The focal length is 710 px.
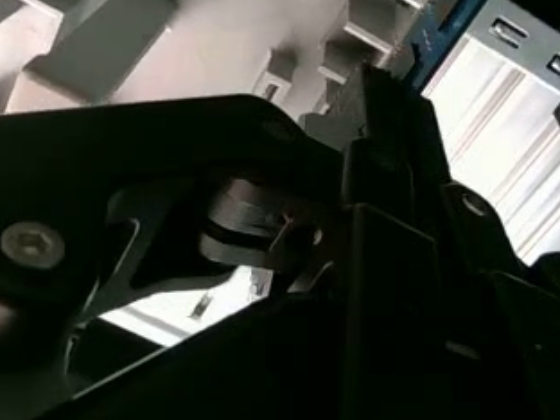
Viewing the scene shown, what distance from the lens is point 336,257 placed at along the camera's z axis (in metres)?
0.099

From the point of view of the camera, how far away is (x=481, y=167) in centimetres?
42.6

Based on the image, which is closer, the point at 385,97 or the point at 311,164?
the point at 311,164

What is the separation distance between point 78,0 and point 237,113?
28.9cm

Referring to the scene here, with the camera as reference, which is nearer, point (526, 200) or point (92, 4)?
point (92, 4)

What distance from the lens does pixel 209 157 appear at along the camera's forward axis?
0.343ft

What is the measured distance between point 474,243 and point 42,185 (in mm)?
68

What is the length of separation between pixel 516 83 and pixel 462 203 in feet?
0.960

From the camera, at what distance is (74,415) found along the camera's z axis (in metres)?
0.067

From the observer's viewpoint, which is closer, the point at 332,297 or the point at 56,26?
the point at 332,297

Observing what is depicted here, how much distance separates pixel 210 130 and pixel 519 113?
333 millimetres

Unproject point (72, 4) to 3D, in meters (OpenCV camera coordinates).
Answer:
(-0.106, -0.106, 0.367)

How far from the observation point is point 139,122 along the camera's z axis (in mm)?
104

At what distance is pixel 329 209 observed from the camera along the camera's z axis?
0.371ft

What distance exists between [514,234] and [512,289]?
0.370 metres

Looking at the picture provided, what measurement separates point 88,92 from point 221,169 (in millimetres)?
182

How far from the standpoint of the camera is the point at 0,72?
421mm

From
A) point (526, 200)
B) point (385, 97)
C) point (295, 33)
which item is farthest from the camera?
point (526, 200)

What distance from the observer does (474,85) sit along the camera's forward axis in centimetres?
39.6

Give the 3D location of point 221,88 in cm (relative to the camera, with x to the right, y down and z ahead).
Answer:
(-3.3, -7.0, 41.0)

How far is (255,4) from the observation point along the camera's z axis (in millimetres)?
381

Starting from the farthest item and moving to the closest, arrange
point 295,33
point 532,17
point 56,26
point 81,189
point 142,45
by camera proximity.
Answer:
point 295,33 > point 56,26 > point 142,45 > point 532,17 > point 81,189

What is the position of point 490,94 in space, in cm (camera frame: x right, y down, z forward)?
(12.1, -6.7, 39.9)
